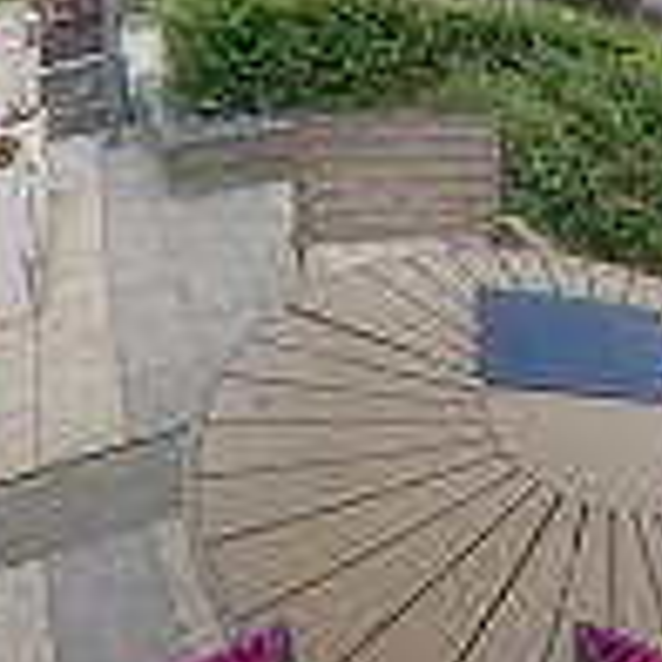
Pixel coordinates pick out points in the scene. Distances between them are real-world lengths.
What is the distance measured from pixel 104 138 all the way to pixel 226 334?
345.4 cm

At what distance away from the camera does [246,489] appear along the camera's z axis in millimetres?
474

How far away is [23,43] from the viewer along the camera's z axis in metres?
4.329

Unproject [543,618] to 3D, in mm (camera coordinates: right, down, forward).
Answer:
(145, 201, 361)

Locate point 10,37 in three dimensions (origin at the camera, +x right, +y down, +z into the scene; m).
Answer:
(-2.896, -2.604, 4.007)

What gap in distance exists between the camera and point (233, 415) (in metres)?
0.554

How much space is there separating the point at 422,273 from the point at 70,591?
108.4 centimetres

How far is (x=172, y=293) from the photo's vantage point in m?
2.316

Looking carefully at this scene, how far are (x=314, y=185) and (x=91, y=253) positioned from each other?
1.827 meters

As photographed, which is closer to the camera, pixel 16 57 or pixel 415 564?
pixel 415 564

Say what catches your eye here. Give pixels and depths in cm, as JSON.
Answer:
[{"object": "hedge", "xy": [327, 43], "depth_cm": 331.9}, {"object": "round wooden slatted table", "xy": [428, 503], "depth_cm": 45.9}, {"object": "wooden bench", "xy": [361, 179], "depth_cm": 126.4}, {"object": "dark blue square mouse mat", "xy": [584, 341], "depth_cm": 65.9}]

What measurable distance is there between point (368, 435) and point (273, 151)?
3.047 m

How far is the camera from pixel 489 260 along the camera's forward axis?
84.4cm

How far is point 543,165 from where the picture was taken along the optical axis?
8.207 ft

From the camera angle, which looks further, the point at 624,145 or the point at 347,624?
the point at 624,145

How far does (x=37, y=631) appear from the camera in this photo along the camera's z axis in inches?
43.18

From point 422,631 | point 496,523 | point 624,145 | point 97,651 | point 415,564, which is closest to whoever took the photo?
point 422,631

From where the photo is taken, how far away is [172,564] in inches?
50.44
